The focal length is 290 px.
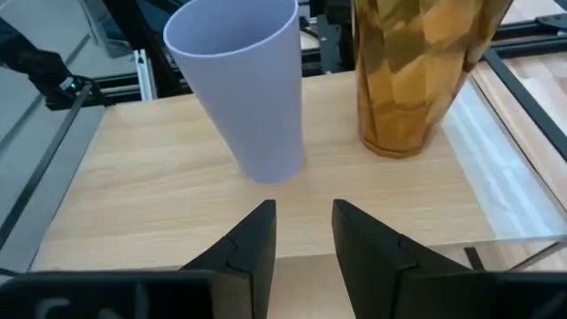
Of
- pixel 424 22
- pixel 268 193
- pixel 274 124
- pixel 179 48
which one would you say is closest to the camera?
pixel 424 22

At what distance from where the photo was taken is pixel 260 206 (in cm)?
9.7

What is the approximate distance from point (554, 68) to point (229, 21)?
1.844ft

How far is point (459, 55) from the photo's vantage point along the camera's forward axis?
163 mm

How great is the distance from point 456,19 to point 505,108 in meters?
0.385

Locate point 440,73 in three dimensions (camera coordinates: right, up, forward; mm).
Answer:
(96, 53, 171)

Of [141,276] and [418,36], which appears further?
[418,36]

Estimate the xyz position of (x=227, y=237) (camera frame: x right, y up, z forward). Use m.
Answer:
(-0.014, -0.019, 0.073)

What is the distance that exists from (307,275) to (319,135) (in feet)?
0.568

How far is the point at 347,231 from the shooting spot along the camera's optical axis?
0.088m

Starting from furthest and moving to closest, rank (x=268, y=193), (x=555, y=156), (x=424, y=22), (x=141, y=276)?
(x=555, y=156), (x=268, y=193), (x=424, y=22), (x=141, y=276)

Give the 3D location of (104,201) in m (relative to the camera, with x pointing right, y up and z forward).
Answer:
(-0.163, -0.037, 0.263)

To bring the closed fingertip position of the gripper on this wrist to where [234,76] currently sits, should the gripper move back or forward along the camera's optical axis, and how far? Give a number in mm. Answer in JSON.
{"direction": "forward", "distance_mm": 42}

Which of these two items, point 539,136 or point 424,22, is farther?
point 539,136

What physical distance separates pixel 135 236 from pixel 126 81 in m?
0.463

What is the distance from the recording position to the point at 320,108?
28.8 cm

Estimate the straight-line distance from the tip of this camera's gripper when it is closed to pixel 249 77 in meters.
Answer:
0.082

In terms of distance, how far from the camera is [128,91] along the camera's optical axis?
57.0 cm

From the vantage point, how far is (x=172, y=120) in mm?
314

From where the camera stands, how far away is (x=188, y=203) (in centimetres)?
24.8

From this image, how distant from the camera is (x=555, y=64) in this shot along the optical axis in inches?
18.59

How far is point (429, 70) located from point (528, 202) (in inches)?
4.93

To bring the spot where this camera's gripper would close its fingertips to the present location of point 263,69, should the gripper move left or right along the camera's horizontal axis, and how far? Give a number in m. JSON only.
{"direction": "left", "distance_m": 0.020}

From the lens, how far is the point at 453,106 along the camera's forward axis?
0.863 feet

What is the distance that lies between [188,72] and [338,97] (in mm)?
176

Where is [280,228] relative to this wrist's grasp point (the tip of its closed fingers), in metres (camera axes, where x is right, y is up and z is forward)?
(-0.011, -0.033, 0.112)
